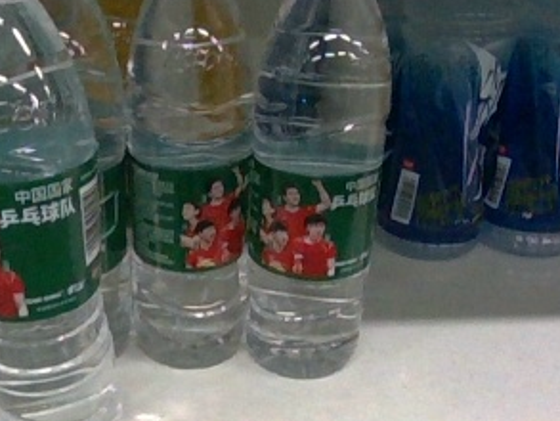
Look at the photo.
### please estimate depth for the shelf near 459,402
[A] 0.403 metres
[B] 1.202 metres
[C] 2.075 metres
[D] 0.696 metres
A

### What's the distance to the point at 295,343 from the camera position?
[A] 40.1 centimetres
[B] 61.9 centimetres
A

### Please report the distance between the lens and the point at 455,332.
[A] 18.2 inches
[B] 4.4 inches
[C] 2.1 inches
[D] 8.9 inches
A

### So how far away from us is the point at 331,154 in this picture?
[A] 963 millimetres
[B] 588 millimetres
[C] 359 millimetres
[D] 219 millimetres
C

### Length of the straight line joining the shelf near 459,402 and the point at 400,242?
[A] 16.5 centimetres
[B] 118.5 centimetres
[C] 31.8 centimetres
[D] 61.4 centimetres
A

